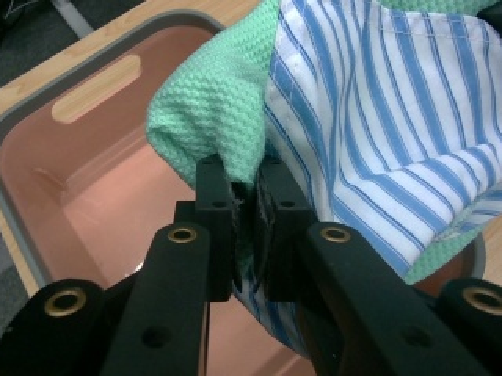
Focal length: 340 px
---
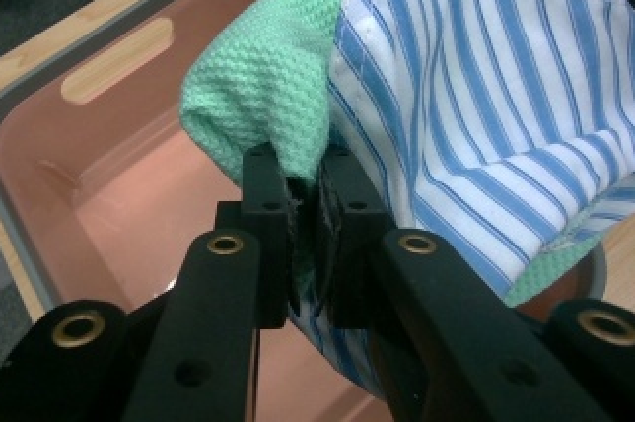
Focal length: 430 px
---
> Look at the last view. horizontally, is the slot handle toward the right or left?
Left.
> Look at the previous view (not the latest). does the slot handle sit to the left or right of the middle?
Left.
